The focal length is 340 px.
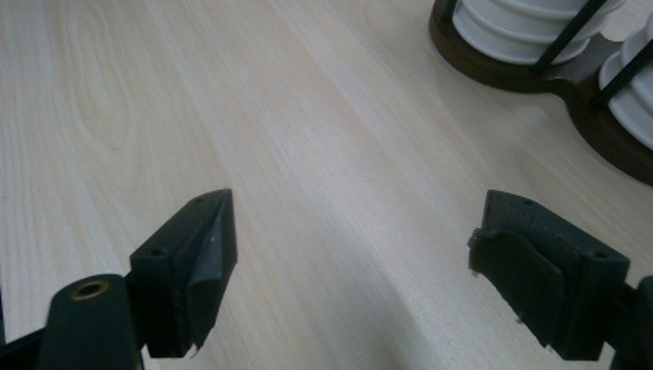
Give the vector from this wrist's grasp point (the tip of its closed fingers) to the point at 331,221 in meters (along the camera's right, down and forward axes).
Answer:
(-0.006, 0.011, 0.051)

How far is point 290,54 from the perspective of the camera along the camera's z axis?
221 millimetres

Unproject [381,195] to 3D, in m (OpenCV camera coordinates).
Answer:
(0.028, 0.005, 0.171)

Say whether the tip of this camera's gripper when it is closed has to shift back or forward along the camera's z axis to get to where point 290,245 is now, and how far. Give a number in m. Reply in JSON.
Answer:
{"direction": "forward", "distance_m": 0.045}

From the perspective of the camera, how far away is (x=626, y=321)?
61 millimetres

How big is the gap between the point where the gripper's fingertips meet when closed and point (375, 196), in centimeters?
6.0

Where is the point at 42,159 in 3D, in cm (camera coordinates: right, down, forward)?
(-15.2, -1.4, 17.8)

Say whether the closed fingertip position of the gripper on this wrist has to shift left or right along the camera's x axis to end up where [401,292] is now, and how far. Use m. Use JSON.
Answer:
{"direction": "right", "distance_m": 0.024}

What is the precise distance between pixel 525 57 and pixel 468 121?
0.050 m

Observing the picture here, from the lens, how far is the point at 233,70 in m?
0.213

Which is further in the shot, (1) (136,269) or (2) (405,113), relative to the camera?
(2) (405,113)

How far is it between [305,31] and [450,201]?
0.498 feet

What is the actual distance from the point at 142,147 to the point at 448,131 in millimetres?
172

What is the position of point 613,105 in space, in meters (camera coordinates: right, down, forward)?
(0.154, -0.042, 0.178)

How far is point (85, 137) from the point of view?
186 millimetres

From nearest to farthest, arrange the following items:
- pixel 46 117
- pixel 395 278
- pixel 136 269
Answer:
pixel 136 269, pixel 395 278, pixel 46 117

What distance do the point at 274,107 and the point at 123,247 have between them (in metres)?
0.108

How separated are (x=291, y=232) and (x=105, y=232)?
0.089 metres

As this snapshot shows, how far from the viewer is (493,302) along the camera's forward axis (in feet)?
0.477

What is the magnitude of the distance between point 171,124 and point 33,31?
13.6cm

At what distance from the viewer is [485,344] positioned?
137mm

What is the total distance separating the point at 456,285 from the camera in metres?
0.149

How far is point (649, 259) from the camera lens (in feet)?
0.509

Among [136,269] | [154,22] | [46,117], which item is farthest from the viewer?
[154,22]

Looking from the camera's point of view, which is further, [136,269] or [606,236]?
[606,236]

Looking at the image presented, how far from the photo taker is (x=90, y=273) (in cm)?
15.0

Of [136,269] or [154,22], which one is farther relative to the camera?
[154,22]
